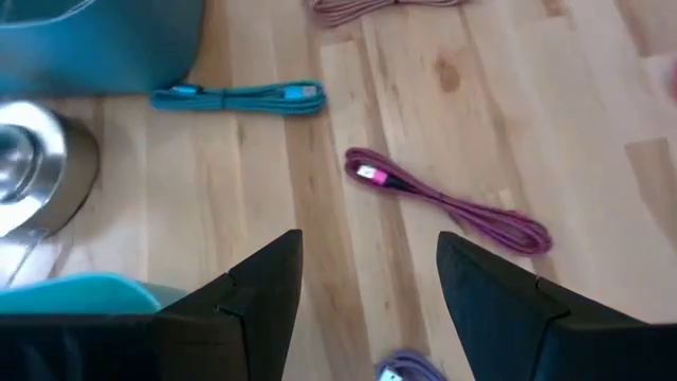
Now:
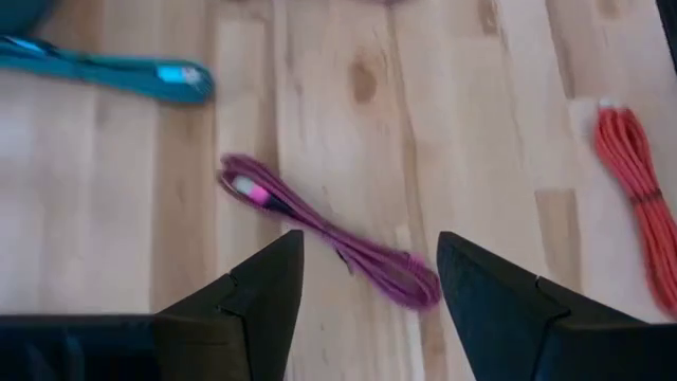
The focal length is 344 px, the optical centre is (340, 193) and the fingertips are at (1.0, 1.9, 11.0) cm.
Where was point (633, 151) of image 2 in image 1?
out of view
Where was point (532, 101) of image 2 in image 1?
[606, 66]
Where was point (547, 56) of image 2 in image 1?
[614, 24]
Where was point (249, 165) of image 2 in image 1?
[366, 155]
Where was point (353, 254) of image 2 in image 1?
[467, 215]
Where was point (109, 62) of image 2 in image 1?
[244, 92]
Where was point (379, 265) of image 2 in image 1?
[491, 222]
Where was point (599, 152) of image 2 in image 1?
out of view
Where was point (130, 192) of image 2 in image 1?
[274, 190]
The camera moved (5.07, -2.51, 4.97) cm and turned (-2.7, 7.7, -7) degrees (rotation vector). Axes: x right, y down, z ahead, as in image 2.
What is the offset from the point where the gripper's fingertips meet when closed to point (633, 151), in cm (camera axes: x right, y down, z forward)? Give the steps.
In image 1: out of view, so can't triangulate
Estimated depth ≈ 24.4 cm
Right of the camera ≈ 21.0 cm
Down from the camera ≈ -3.0 cm
From the fingertips = (right, down, depth) - fingertips = (21.0, -3.0, 24.4) - (1.0, 1.9, 11.0) = (20.0, -4.9, 13.4) cm
Between the fingers? no
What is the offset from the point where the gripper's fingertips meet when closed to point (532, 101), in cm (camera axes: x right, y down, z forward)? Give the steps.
In image 1: (606, 66)
Lens distortion: small, but the shift is too small to rely on once the turn is undone
Estimated depth ≈ 26.7 cm
Right of the camera = (x - centre x) × depth / focal length = (532 - 340) × 26.7 / 344 = 14.9 cm
Down from the camera = (y - centre y) × depth / focal length = (101 - 193) × 26.7 / 344 = -7.1 cm
From the fingertips = (right, down, depth) - fingertips = (14.9, -7.1, 26.7) - (1.0, 1.9, 11.0) = (13.9, -9.0, 15.7) cm
Between the fingers? no
